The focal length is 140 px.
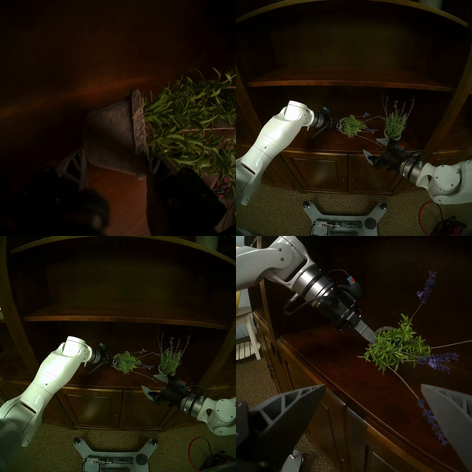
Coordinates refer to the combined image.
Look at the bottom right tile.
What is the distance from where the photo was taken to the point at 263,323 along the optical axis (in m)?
0.664

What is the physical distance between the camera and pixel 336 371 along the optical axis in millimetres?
359

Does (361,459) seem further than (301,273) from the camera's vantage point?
Yes

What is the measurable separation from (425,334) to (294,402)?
0.419m

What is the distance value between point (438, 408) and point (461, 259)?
1.206 ft

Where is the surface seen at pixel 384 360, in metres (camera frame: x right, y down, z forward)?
(0.069, 0.016, 0.318)

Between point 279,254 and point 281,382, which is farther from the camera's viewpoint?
point 281,382

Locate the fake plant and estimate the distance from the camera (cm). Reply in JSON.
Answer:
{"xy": [393, 346], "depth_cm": 30.4}

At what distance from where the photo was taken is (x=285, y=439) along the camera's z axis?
67 mm

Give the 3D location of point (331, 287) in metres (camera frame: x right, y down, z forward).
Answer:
(-0.050, -0.143, 0.301)

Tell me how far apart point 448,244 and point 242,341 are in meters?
2.658

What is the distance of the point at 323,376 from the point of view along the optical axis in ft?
1.146

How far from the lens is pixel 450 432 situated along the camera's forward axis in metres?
0.069

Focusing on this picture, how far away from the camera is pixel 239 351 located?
181.8 cm

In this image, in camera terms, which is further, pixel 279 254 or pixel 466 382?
pixel 466 382

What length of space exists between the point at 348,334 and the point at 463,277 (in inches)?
16.23

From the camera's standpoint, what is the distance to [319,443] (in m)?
0.660

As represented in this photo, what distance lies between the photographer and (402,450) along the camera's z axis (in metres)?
0.199
